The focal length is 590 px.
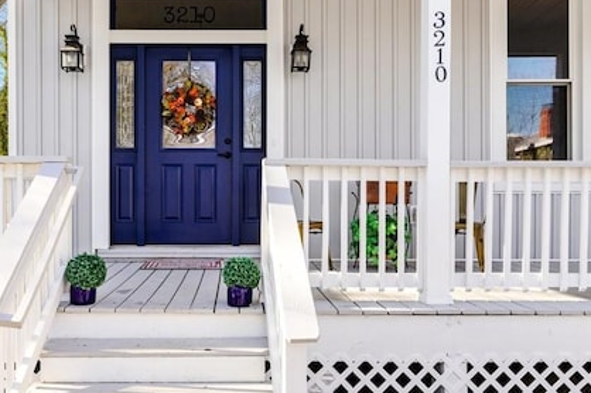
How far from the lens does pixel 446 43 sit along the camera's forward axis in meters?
3.30

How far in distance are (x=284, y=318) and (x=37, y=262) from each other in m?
1.50

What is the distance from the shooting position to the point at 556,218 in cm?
523

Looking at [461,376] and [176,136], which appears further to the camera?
[176,136]

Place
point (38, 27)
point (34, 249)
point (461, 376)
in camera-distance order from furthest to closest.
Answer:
point (38, 27)
point (461, 376)
point (34, 249)

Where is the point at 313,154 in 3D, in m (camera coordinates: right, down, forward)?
(0.14, -0.35, 5.06)

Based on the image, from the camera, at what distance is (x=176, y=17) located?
502 centimetres

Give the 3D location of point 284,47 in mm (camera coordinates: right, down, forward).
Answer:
(-99, -1261, 5033)

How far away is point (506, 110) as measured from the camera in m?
5.20

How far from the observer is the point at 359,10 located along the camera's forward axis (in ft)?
16.8

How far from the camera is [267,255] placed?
3.11m

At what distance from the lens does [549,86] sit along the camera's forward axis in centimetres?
528

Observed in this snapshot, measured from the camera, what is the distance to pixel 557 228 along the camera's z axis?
203 inches

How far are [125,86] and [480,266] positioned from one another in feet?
10.6

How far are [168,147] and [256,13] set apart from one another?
1.38 meters

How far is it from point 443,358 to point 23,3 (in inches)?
167

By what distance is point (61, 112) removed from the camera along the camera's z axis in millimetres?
4811

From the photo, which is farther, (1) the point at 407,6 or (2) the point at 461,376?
(1) the point at 407,6

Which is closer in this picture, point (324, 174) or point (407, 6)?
point (324, 174)

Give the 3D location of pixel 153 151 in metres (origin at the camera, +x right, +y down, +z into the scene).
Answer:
(-1.23, -0.39, 4.99)

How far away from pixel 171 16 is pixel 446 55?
2669 millimetres

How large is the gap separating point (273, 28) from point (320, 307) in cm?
274

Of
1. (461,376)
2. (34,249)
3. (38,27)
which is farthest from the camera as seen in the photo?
(38,27)
